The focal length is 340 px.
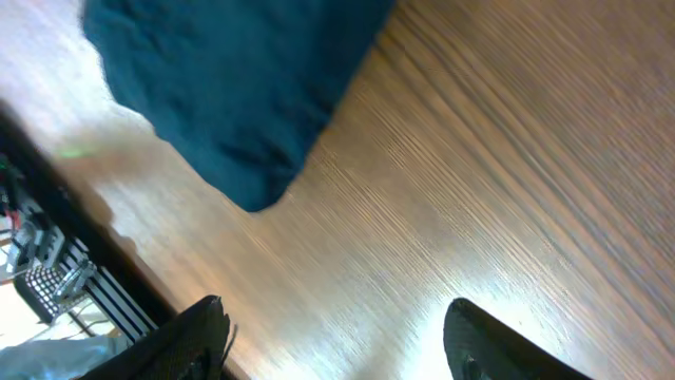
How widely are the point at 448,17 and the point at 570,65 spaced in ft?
0.224

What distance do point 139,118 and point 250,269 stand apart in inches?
6.43

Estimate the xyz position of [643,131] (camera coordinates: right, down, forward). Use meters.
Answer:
(0.157, -0.029, 0.172)

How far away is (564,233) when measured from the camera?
19.8 cm

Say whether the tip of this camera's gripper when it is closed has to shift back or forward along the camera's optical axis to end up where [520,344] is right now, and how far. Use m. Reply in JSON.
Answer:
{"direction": "back", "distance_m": 0.029}

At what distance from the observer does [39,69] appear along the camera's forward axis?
0.327 meters

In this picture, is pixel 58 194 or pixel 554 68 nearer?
pixel 554 68

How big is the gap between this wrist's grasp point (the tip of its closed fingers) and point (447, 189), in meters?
0.145

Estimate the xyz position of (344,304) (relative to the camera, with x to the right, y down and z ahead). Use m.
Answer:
(0.008, 0.091, 0.270)

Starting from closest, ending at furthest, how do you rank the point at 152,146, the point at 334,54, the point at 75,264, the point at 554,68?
the point at 554,68
the point at 334,54
the point at 152,146
the point at 75,264

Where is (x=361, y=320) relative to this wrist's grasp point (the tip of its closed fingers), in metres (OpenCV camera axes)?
(0.021, 0.069, 0.174)

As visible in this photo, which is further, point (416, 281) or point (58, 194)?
point (58, 194)

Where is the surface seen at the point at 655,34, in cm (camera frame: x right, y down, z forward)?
(15.2, -7.3, 16.1)

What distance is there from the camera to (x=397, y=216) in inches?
9.20

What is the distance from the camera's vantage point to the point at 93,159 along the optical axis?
0.335 metres

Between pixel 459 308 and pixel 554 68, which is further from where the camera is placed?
pixel 554 68

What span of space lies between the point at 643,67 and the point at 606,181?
0.058 m

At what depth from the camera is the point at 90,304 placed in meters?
0.396

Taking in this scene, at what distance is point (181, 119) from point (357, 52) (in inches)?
5.68

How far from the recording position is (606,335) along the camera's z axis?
20.5cm

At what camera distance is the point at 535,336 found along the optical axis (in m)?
0.221

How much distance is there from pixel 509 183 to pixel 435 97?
6.7 centimetres

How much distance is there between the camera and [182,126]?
263 mm

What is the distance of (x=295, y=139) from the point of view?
240 mm

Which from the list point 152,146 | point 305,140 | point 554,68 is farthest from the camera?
point 152,146

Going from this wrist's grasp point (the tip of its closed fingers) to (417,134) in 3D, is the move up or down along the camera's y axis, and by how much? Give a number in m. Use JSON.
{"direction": "up", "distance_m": 0.069}

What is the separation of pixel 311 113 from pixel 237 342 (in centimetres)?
23.8
